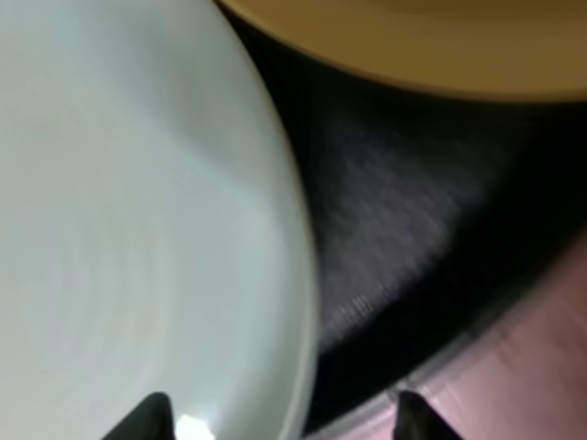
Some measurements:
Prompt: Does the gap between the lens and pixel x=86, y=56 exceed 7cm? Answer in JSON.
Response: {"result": true}

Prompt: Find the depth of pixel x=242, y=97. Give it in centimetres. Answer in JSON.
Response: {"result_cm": 13.0}

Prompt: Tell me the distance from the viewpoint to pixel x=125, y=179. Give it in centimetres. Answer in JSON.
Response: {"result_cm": 14.3}

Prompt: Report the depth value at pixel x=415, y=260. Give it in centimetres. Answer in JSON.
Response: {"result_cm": 14.0}

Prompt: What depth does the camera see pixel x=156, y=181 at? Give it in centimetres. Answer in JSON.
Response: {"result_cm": 14.2}

